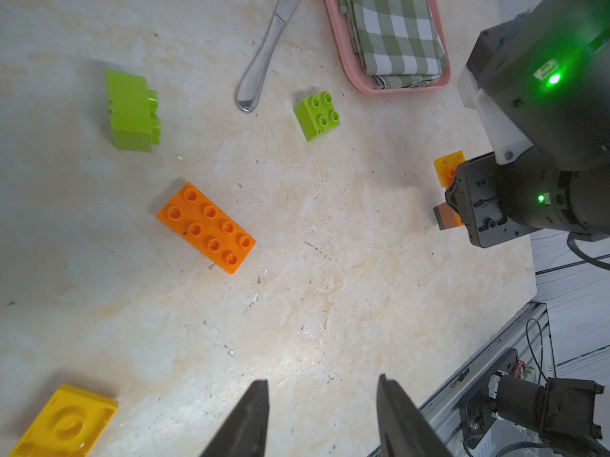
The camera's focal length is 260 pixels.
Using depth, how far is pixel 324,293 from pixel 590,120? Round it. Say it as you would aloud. Eight inches
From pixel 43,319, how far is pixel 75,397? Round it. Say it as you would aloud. Two inches
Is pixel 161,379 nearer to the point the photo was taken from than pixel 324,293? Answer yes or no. Yes
